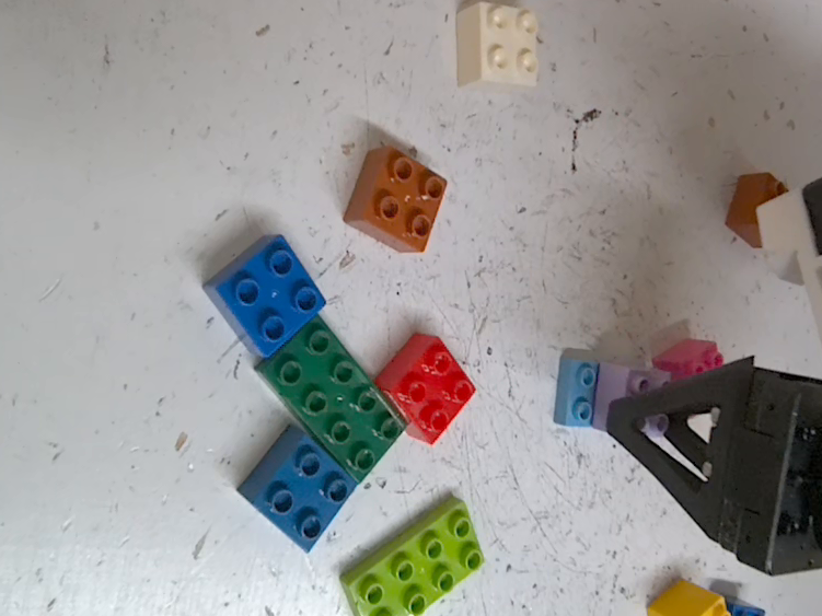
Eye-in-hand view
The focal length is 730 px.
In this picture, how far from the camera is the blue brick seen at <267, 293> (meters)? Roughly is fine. ~0.27 meters
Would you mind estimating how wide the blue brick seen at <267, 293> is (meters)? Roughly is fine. ~0.03 meters
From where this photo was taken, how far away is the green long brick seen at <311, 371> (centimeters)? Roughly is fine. ~29 centimeters
